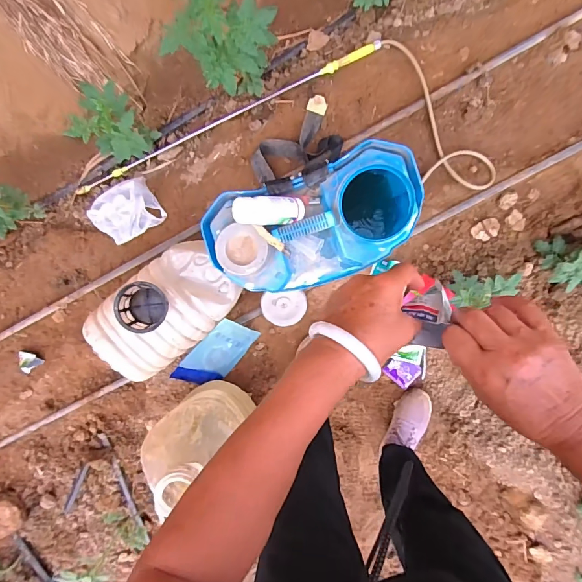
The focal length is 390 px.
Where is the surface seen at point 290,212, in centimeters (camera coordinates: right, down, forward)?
(-0.2, -13.0, 63.7)

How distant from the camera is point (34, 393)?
1.221 m

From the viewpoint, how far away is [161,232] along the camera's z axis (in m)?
1.138

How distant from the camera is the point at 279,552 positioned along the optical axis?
573mm

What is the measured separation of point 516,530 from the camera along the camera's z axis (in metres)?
1.069

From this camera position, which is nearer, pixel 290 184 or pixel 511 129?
pixel 290 184

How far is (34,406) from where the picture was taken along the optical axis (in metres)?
1.229

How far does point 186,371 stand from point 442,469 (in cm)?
78.8

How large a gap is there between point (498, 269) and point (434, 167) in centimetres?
32.1

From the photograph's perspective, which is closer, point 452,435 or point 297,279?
point 297,279

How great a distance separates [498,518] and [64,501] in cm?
128.8

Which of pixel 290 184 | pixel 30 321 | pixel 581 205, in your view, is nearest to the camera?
pixel 290 184

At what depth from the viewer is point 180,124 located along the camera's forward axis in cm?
116.2

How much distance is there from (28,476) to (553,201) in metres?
1.740

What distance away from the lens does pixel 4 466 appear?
4.001 ft

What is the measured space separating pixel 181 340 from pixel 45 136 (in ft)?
2.392

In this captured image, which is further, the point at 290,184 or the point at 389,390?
the point at 389,390

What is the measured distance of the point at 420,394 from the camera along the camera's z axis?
41.88 inches

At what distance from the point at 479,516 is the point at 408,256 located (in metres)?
0.758

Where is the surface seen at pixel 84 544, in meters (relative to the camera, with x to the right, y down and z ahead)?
(-0.647, 0.794, 1.214)

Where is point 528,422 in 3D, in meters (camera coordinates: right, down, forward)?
(0.198, 0.109, 0.323)

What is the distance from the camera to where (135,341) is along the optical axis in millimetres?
944

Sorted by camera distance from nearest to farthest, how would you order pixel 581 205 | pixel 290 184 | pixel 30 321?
1. pixel 290 184
2. pixel 581 205
3. pixel 30 321
